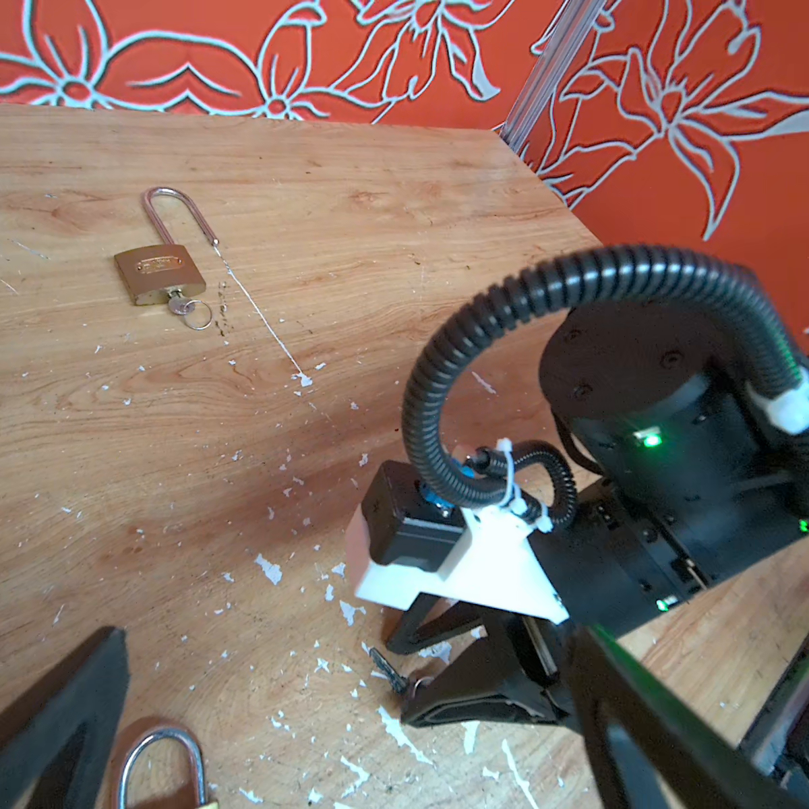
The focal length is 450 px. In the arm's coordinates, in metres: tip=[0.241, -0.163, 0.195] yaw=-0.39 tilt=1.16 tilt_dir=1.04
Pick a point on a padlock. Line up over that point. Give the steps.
Padlock: pixel (156, 267)
Spot straight below the gripper: (236, 725)
Gap right in the picture ~ -0.102 m
Gap up in the picture ~ 0.278 m
Picture right, in the arm's axes = (cos(yaw), sin(yaw)) = (cos(-0.39), sin(-0.39)) = (0.925, -0.380)
Picture up, in the arm's axes = (-sin(yaw), cos(yaw)) = (0.380, 0.925)
Move = gap right * picture right + gap up * picture up = -0.102 * (0.925, -0.380) + 0.278 * (0.380, 0.925) = (0.011, 0.296) m
Target = tip + move = (0.241, -0.163) + (0.011, 0.296) = (0.252, 0.133) m
Length of the move = sqrt(0.011**2 + 0.296**2) = 0.296 m
Lined up before moving (within 0.02 m)? 0.296 >= 0.02, so no
